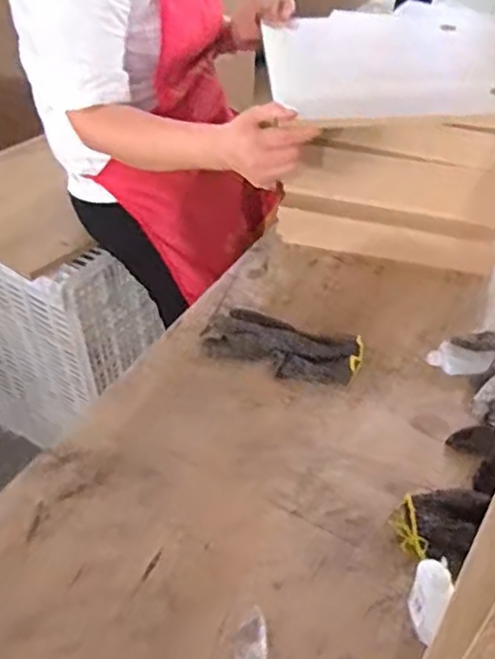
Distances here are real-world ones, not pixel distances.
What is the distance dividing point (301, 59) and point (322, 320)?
0.414m

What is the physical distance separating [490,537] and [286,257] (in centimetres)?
67.2

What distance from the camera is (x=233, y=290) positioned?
0.912 metres

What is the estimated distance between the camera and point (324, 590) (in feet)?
1.852

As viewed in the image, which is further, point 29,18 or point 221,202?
point 221,202

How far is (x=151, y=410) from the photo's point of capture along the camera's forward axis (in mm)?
737

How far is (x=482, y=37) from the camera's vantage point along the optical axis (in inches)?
42.51

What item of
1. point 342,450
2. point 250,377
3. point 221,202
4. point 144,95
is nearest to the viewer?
point 342,450

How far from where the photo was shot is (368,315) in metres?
0.857

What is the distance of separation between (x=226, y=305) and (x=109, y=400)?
0.219 m

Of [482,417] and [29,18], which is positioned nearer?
[482,417]

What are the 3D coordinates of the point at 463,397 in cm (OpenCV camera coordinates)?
(25.0, 7.9, 72.4)

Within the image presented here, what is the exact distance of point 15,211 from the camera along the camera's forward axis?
1279 mm

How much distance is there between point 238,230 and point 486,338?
58.0cm

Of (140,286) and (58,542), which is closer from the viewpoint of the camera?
(58,542)

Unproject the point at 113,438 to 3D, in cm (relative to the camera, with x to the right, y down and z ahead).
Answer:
(-14.5, 12.0, 70.4)

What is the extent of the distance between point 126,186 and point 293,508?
27.34 inches

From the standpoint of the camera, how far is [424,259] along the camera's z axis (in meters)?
1.044

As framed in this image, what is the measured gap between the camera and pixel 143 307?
55.22 inches

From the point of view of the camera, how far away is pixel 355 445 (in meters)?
0.688

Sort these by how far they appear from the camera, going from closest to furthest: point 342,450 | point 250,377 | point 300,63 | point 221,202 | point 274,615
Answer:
point 274,615, point 342,450, point 250,377, point 300,63, point 221,202

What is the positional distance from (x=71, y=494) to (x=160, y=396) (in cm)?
15.5

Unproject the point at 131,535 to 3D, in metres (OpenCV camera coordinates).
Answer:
(-0.111, 0.198, 0.615)
